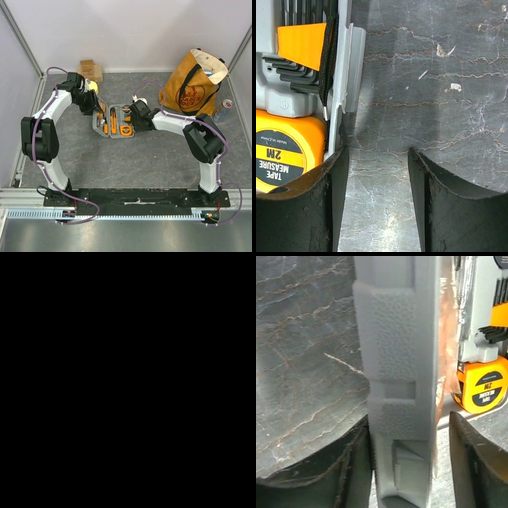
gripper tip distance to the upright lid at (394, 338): 0.068 m.
